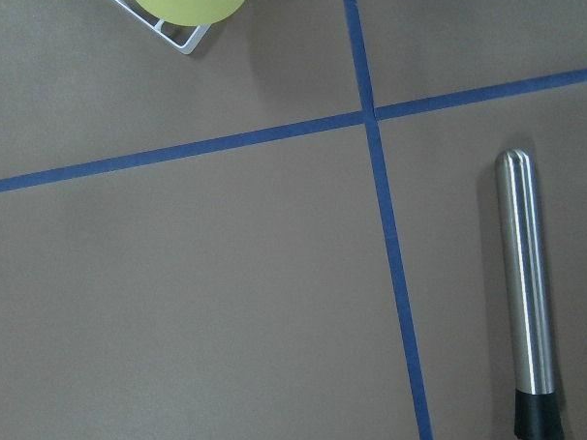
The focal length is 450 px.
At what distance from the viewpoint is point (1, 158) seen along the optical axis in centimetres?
35.5

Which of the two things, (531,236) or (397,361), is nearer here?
(531,236)

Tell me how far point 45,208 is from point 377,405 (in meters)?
0.302

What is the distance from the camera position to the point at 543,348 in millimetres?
322

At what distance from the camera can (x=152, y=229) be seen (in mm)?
351

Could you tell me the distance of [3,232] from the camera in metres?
0.357

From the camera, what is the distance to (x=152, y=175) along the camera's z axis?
350mm

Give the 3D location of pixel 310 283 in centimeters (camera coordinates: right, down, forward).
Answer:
(1.3, 4.9, 34.6)

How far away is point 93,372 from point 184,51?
0.261m

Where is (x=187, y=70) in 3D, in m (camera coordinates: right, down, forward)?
(-0.081, -0.115, 0.347)

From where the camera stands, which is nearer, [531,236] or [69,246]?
[531,236]

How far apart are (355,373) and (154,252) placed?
18.2 centimetres

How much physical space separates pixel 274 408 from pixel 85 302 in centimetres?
17.1

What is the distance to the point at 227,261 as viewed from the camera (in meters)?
0.348

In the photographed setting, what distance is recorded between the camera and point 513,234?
1.062 ft

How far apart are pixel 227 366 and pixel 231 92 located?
0.212 meters

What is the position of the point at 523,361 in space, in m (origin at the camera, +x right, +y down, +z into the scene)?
(0.165, 0.102, 0.324)

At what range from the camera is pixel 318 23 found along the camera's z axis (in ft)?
1.121

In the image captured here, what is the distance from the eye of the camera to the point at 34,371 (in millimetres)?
357

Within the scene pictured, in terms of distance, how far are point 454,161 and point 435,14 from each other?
0.362 feet
